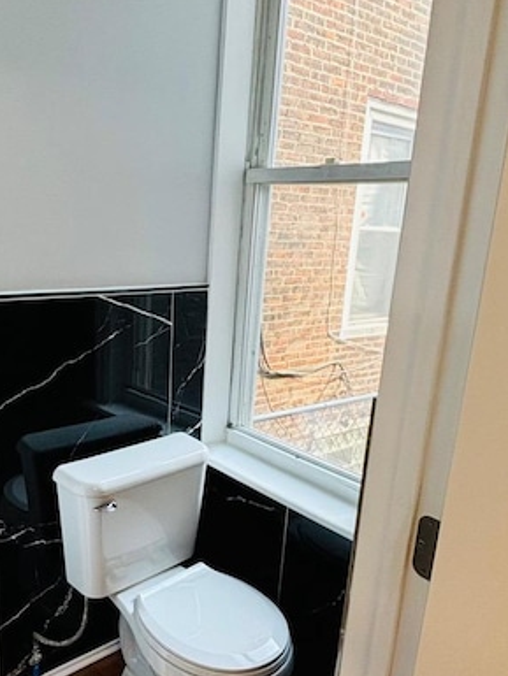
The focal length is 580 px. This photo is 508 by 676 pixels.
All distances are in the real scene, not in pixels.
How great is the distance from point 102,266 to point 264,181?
2.06 feet

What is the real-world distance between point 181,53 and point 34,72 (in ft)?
1.59

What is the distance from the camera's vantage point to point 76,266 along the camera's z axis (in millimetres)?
1587

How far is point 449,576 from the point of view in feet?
2.19

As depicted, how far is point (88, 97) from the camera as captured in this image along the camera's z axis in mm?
1552

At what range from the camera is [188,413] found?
77.4 inches

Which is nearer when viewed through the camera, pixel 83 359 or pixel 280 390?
pixel 83 359

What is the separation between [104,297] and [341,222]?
2.57 feet

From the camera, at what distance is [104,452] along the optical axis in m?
1.69

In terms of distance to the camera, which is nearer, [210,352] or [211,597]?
[211,597]

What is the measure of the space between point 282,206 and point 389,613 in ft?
4.67

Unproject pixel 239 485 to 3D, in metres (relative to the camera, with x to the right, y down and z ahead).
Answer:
(-0.06, 0.49, 1.87)

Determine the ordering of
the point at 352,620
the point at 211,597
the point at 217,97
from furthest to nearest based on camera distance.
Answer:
the point at 217,97 > the point at 211,597 > the point at 352,620

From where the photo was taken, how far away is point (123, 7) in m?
1.59

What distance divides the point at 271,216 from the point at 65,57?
0.81 m

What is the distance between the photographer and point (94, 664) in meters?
1.83

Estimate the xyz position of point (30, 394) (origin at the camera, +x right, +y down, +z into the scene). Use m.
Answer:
(-0.62, 0.16, 1.52)

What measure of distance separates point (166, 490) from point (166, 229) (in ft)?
2.63

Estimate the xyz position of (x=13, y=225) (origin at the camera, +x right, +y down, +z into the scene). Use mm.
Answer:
(-632, -287, 1453)

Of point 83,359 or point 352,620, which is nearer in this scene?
point 352,620

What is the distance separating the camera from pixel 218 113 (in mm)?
1876

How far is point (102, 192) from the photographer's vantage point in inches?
63.8

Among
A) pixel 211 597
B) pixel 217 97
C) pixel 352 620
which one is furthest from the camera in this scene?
pixel 217 97
